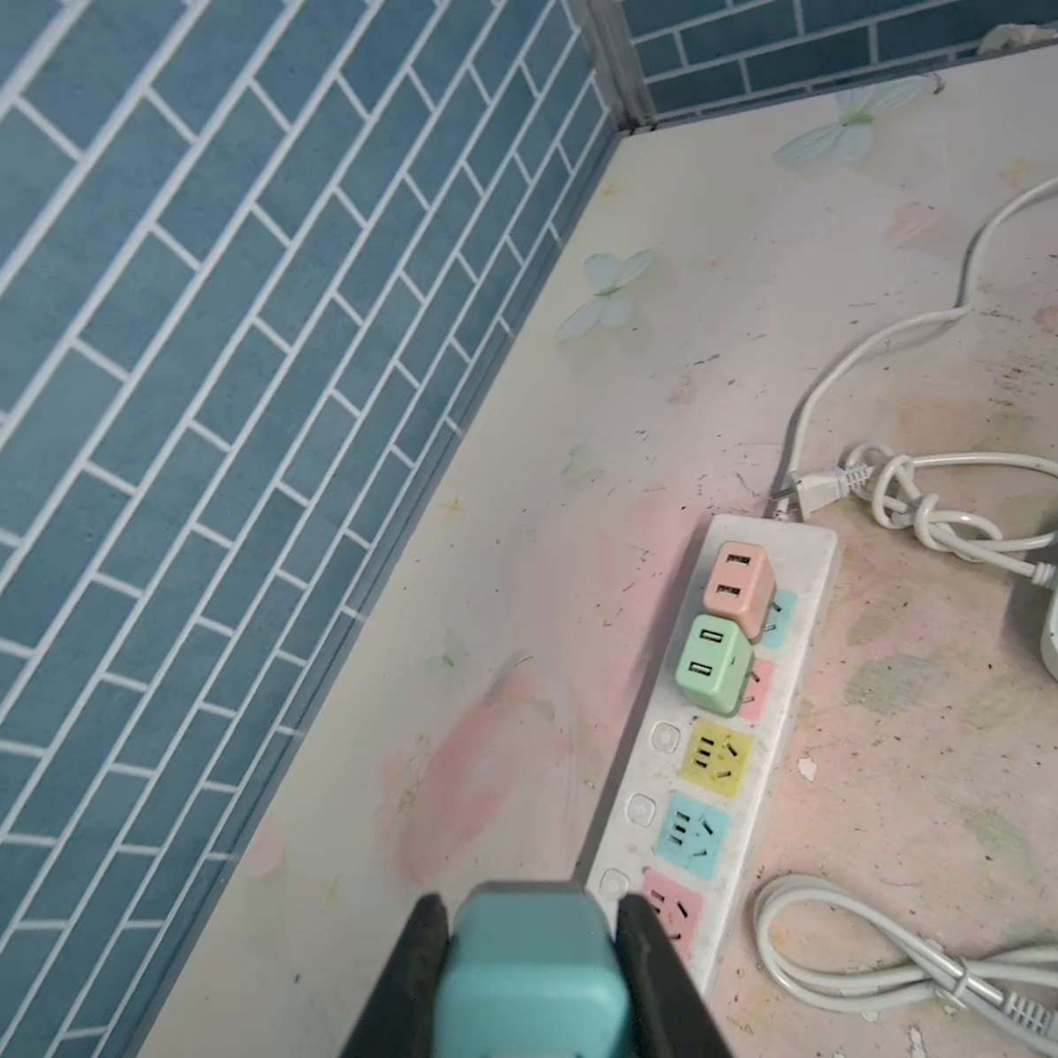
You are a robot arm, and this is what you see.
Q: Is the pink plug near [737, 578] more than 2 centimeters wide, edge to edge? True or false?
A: True.
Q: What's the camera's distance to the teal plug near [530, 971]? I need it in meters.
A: Somewhere near 0.072 meters.
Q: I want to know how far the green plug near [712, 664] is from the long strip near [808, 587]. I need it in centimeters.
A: It comes to 8.4 centimeters.
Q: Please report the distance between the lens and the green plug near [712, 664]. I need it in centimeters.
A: Looks like 31.6 centimeters.
